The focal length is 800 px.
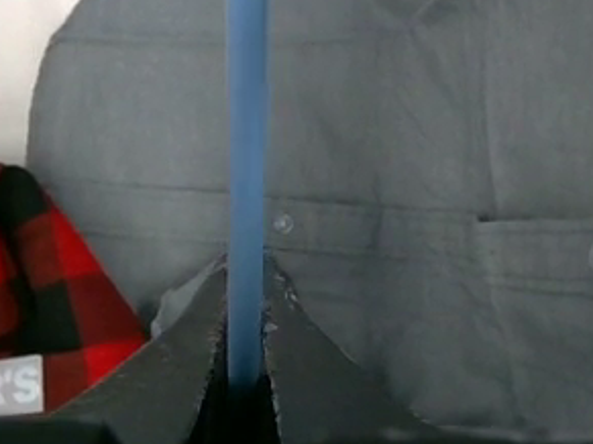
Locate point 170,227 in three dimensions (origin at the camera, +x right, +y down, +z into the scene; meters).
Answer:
(-0.073, 0.002, 0.461)

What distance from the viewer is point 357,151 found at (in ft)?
1.585

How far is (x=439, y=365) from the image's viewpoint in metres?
0.450

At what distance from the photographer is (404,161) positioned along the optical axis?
479mm

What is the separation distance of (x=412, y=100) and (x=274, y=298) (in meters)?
0.378

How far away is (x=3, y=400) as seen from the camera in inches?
15.40

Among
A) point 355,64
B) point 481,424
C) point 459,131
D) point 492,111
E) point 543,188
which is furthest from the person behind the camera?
point 355,64

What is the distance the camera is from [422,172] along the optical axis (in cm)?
47.2

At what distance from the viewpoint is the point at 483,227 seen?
375 mm

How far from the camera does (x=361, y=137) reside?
484 millimetres

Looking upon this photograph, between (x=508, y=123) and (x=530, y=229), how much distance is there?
0.055 m

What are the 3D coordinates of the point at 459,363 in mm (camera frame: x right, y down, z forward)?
(87, 75, 439)

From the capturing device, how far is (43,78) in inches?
18.09

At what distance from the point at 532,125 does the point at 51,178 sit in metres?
0.265

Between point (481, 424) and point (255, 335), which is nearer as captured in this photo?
point (255, 335)

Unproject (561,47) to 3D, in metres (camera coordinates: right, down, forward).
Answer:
(0.110, -0.072, 0.330)

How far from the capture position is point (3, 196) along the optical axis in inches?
15.77

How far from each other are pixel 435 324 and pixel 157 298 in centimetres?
15.7

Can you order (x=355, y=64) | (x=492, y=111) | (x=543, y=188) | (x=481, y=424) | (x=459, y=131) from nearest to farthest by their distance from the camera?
1. (x=543, y=188)
2. (x=492, y=111)
3. (x=481, y=424)
4. (x=459, y=131)
5. (x=355, y=64)

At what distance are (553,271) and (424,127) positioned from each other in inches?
6.59

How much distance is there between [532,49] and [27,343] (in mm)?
278

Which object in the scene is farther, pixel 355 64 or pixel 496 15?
pixel 355 64

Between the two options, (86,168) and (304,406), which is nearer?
(304,406)
